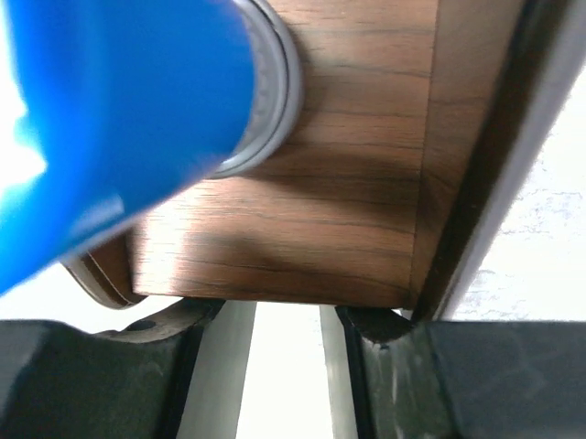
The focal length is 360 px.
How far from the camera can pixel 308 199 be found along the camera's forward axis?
0.079 m

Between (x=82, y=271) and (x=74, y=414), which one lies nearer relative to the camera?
(x=74, y=414)

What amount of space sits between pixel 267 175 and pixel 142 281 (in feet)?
0.135

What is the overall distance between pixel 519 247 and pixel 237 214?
14.2 centimetres

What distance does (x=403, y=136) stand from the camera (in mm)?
72

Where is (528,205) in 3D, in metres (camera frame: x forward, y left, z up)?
(0.158, -0.101, 0.006)

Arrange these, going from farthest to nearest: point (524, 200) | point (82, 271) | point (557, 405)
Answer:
point (524, 200) → point (82, 271) → point (557, 405)

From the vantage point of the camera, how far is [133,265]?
0.087 meters

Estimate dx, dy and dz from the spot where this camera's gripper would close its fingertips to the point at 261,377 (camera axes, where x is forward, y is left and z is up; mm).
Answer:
(49, 16, -70)

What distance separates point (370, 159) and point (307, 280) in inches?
1.23

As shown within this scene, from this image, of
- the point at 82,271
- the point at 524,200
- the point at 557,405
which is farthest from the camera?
the point at 524,200

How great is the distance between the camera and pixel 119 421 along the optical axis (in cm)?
4.5

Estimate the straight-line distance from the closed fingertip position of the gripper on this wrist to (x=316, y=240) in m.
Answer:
0.070

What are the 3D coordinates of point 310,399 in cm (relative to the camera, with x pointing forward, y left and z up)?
(19.9, -0.6, -10.1)

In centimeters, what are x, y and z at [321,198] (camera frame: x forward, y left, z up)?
(7.8, -0.5, 0.4)

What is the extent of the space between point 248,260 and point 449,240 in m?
0.044

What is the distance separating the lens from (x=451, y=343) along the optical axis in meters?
0.033

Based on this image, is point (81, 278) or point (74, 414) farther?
point (81, 278)

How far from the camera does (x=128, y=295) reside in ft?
0.289

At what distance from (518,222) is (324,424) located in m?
0.149

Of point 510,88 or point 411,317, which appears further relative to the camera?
point 411,317

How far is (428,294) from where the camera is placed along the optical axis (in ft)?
0.239

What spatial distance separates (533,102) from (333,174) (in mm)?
42

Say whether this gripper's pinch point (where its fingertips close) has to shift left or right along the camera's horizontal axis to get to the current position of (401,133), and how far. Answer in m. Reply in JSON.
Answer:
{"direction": "right", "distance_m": 0.026}

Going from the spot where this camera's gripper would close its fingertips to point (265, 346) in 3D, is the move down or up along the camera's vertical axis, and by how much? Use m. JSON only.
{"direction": "down", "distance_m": 0.050}

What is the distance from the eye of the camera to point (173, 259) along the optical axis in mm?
85

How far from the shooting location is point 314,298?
0.086 metres
